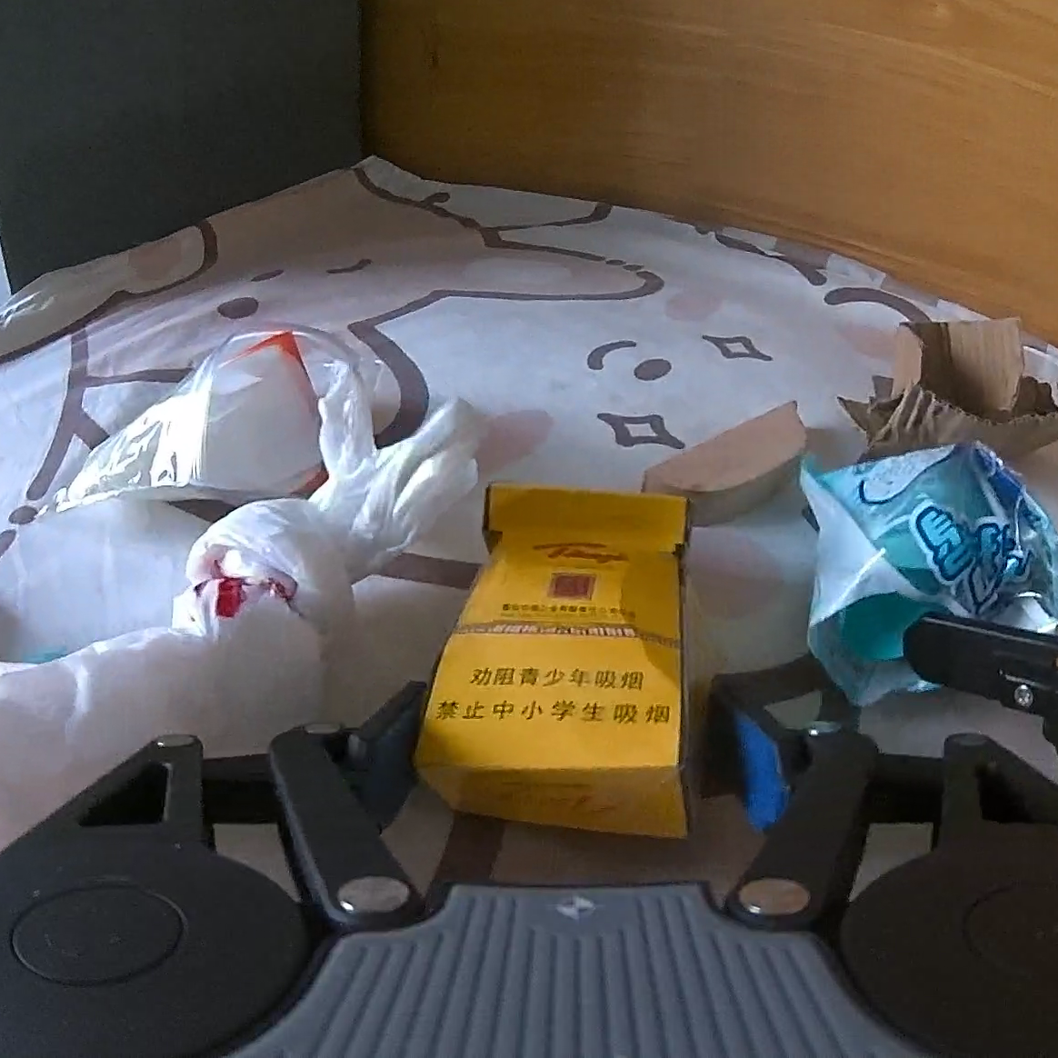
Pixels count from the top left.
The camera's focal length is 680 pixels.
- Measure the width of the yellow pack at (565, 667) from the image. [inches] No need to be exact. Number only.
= 2
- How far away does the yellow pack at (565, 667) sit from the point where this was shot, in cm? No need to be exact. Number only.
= 13
